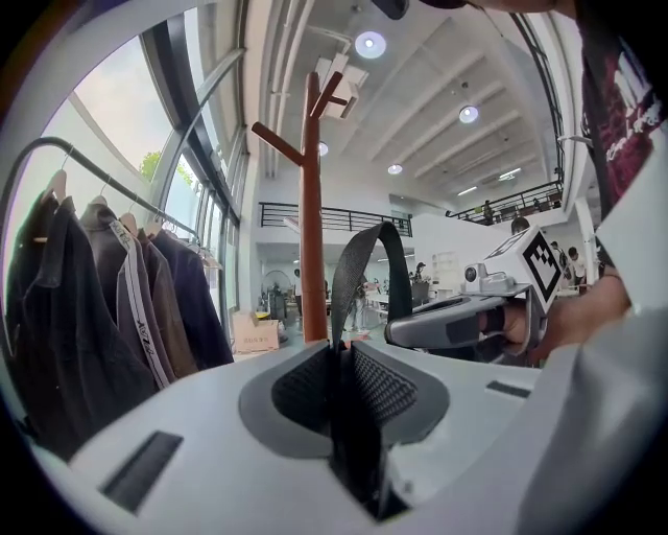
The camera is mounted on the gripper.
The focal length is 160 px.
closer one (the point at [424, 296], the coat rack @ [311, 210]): coat rack @ [311, 210]
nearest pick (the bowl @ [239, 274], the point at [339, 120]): Bowl not found
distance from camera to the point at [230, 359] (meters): 0.52
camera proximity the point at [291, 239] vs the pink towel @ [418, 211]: No pink towel in view
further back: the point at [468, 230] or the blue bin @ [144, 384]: Blue bin not visible
